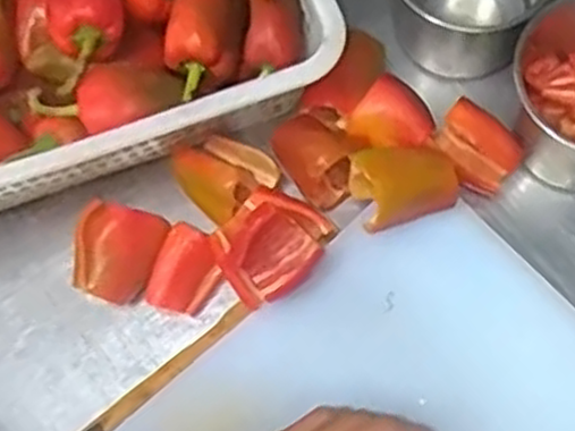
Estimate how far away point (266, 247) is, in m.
0.524
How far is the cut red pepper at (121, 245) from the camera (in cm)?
56.2
